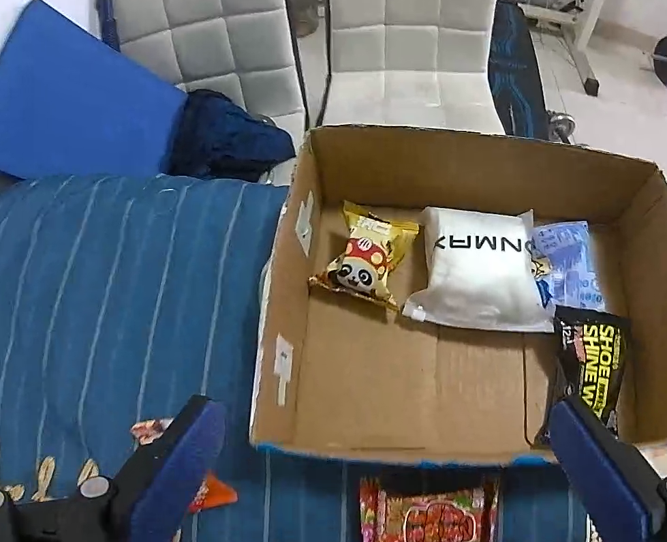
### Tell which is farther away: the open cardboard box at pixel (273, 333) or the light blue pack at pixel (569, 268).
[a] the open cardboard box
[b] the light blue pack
[b]

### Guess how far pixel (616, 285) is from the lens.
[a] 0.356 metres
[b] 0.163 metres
[a]

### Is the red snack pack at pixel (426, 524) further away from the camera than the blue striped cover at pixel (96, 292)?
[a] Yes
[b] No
[b]

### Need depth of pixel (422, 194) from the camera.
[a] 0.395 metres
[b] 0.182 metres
[a]

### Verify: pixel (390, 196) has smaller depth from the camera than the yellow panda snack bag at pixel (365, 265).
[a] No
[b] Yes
[a]

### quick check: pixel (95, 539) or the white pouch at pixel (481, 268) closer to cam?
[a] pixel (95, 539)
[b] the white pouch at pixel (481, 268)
[a]

